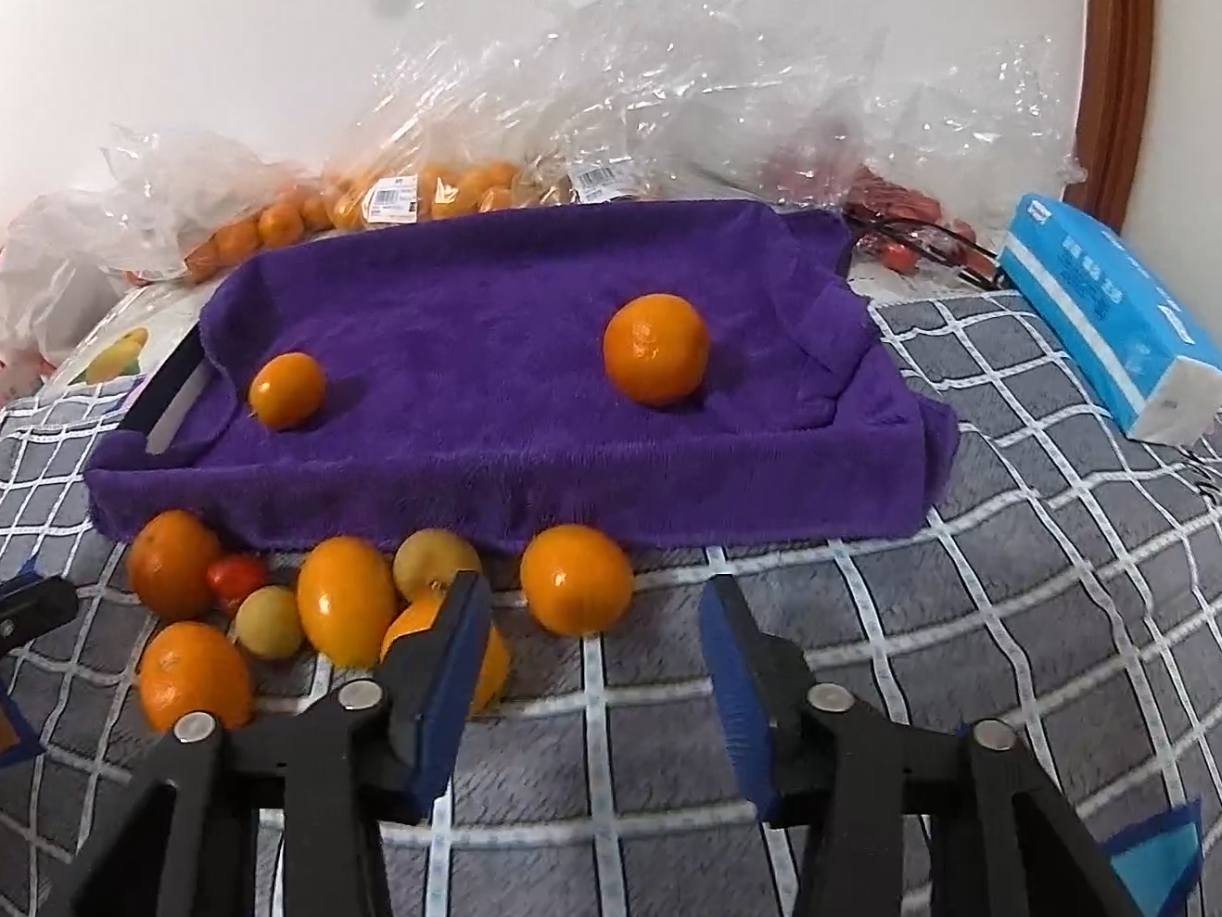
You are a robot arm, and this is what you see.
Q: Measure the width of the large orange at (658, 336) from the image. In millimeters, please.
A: around 41 mm
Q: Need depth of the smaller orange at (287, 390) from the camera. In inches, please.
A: around 8.6 in
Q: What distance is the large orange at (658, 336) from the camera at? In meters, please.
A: around 0.203 m
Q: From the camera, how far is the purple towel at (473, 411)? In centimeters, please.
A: around 23.2 cm
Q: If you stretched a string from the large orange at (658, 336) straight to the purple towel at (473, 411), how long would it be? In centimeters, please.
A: around 8.3 cm
